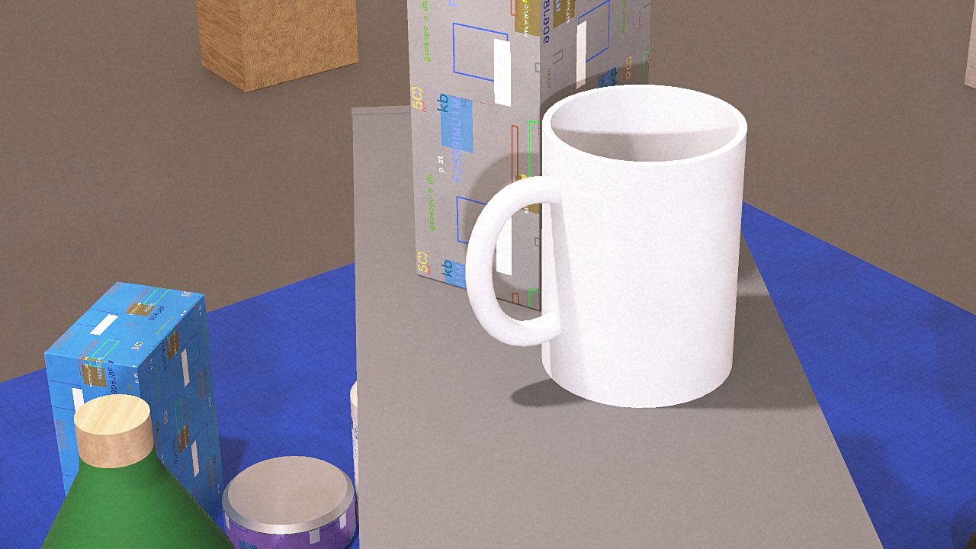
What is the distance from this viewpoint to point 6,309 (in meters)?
2.912

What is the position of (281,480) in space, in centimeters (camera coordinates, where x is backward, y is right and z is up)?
(-114.4, -13.4, -13.4)

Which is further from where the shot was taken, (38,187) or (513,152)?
(38,187)

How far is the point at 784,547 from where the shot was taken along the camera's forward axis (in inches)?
23.54

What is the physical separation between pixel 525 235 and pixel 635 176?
10.8 centimetres

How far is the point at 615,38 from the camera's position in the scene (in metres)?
0.743

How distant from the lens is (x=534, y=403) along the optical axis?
2.232ft

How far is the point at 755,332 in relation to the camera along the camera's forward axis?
727 millimetres

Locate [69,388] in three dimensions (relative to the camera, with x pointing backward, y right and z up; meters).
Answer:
(-1.047, -0.249, -0.068)

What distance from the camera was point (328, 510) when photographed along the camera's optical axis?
111.4cm

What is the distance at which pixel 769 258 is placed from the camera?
58.49 inches

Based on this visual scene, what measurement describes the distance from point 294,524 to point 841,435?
0.401 meters

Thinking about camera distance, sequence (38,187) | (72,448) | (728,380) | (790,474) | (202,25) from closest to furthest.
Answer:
(790,474) < (728,380) < (72,448) < (38,187) < (202,25)

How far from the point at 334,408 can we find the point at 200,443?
175 mm

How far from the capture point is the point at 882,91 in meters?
3.701

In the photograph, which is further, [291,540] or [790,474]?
[291,540]

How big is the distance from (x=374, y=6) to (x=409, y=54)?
3532mm
